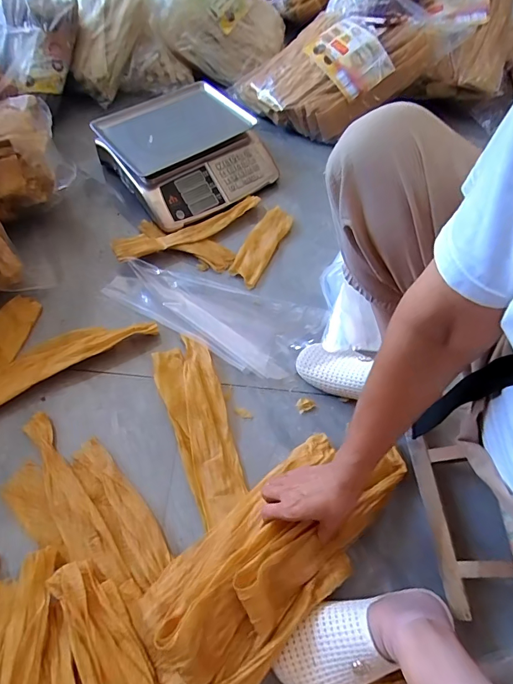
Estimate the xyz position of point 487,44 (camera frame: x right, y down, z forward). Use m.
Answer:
(0.575, -0.747, 1.055)

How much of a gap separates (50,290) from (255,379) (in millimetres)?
450

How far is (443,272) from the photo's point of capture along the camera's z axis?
320mm

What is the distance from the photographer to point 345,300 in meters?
0.758

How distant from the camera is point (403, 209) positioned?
1.358 ft

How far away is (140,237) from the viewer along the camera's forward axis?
2.749 feet

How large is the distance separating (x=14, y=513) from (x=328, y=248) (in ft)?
2.524

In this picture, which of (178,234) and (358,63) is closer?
(178,234)

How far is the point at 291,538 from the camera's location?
0.539m

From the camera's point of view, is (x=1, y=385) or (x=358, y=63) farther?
(x=358, y=63)

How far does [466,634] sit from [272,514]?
311 millimetres

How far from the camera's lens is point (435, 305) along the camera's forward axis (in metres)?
0.340

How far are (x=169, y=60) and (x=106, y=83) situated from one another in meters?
0.206

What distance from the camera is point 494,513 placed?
0.647 metres

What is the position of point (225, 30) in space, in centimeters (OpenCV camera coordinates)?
(-8.6, -83.2, 107.0)

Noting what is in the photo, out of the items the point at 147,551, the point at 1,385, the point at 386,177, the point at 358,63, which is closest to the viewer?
the point at 386,177

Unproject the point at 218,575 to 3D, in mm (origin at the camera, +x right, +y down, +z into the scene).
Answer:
(-49, 290, 502)

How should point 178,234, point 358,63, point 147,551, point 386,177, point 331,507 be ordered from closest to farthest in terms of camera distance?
point 386,177
point 331,507
point 147,551
point 178,234
point 358,63

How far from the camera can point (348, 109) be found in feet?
3.342

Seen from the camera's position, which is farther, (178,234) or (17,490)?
(178,234)

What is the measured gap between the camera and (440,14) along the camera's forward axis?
107.0 centimetres

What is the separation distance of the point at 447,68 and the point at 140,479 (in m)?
1.234

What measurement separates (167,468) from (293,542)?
0.222 m
